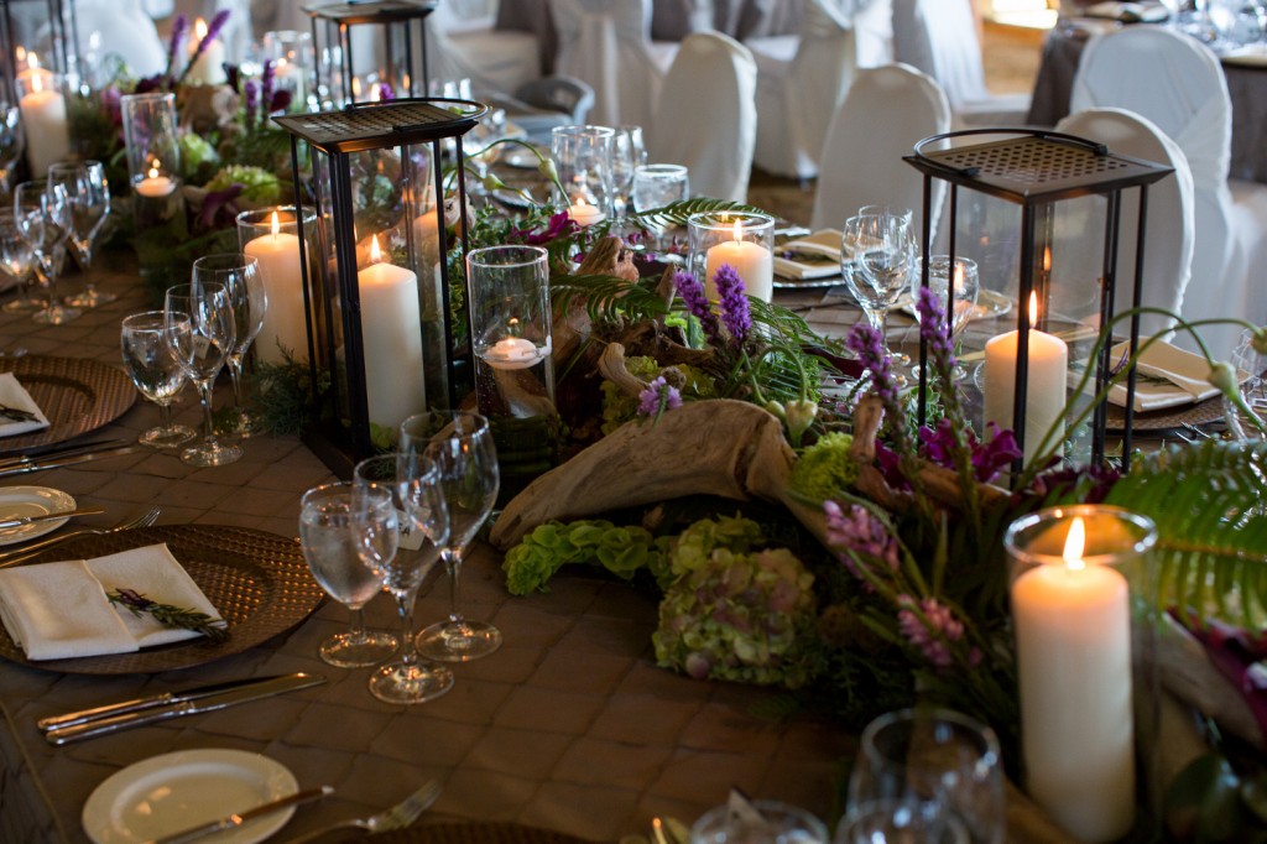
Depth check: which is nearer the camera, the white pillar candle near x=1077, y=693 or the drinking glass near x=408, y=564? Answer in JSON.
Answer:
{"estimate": "white pillar candle"}
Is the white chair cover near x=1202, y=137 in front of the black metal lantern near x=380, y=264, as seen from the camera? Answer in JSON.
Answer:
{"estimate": false}
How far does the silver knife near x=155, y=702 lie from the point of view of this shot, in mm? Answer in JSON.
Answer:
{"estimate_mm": 1637}
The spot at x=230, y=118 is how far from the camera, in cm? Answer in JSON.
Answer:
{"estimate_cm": 305.9}
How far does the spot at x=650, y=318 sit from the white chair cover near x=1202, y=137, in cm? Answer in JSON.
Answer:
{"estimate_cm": 192.5}
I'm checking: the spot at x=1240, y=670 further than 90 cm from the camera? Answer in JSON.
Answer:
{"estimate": true}
